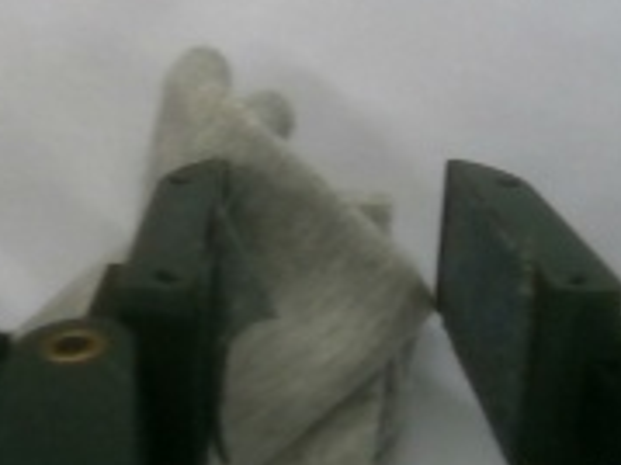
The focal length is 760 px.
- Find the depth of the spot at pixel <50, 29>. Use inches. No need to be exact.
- Approx. 7 in
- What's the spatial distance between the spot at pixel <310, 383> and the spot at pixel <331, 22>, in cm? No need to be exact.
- Approx. 10 cm
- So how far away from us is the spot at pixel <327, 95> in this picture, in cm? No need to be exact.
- Approx. 16 cm
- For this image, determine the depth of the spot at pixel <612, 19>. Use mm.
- Approx. 153 mm
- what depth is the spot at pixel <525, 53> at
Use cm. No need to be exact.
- Approx. 15 cm
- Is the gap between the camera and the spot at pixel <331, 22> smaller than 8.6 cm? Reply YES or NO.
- NO
